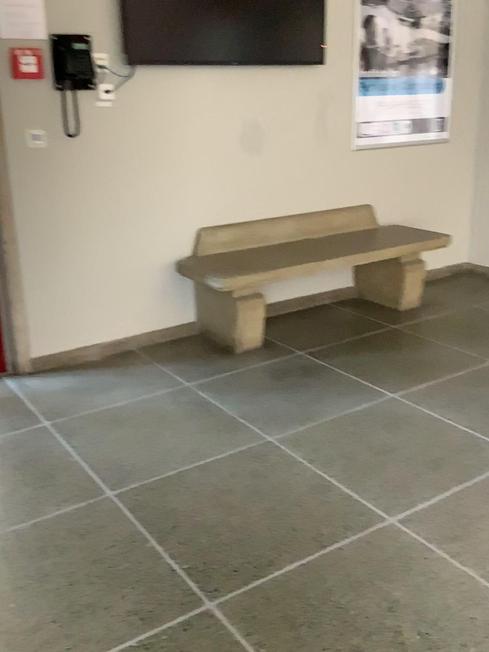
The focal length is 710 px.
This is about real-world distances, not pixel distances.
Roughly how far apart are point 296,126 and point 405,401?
1870mm

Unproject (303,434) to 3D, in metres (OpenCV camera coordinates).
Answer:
(0.24, 0.44, 2.88)

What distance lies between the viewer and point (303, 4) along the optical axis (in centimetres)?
391

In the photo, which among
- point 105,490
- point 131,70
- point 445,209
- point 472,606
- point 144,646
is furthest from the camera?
point 445,209

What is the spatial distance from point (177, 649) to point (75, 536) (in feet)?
1.94

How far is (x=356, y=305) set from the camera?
444 cm

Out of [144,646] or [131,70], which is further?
[131,70]

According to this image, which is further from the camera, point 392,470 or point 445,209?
point 445,209

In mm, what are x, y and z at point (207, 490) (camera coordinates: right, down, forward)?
(-129, 571, 2491)

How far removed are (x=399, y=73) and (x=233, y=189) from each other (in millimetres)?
1409

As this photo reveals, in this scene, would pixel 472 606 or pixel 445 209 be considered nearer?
pixel 472 606

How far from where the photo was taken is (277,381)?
11.1ft

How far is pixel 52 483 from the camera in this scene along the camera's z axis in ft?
8.35

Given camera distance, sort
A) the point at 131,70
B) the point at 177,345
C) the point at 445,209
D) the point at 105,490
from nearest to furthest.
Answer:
1. the point at 105,490
2. the point at 131,70
3. the point at 177,345
4. the point at 445,209

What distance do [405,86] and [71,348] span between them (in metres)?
2.69

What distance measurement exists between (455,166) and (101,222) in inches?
102

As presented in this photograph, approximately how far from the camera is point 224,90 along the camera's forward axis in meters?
3.83

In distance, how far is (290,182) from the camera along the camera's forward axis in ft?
13.9

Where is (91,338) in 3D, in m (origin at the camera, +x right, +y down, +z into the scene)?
(-0.82, 0.07, 3.79)

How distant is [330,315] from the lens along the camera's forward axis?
425cm

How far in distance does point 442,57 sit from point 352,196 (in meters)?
1.13

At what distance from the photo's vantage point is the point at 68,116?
11.1ft

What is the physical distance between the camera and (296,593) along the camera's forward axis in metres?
1.99
